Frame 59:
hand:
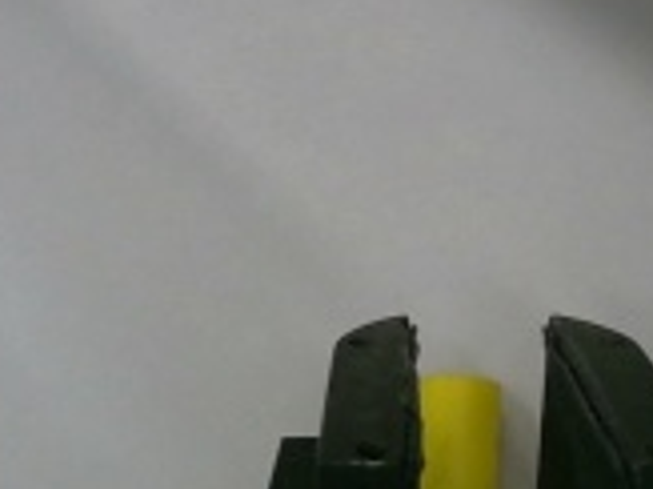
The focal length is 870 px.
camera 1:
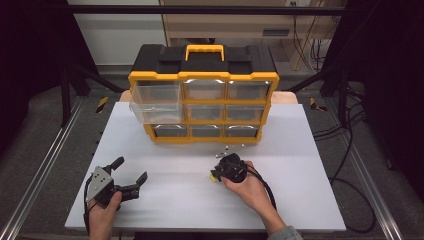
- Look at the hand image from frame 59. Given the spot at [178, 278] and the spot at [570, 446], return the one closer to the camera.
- The spot at [570, 446].
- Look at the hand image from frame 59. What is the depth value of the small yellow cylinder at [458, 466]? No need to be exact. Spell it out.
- Four inches.
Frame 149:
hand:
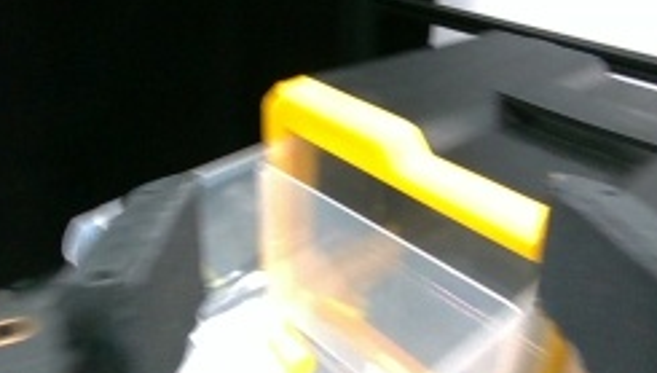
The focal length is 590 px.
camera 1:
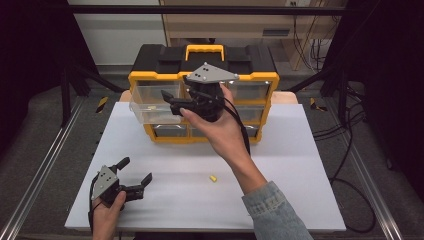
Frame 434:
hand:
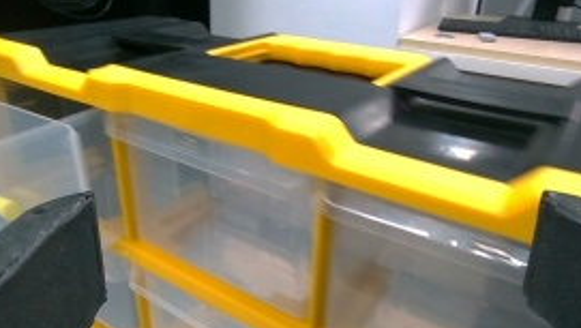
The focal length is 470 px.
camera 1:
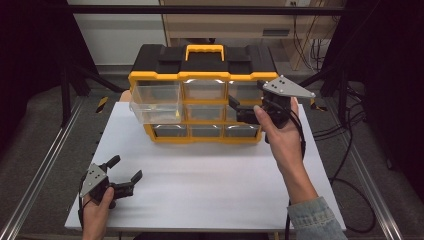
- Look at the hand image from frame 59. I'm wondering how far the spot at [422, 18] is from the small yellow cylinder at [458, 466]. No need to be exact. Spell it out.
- Four inches.
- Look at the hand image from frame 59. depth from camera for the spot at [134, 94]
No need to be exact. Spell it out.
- Six inches.
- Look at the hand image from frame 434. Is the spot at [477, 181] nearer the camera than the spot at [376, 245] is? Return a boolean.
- True
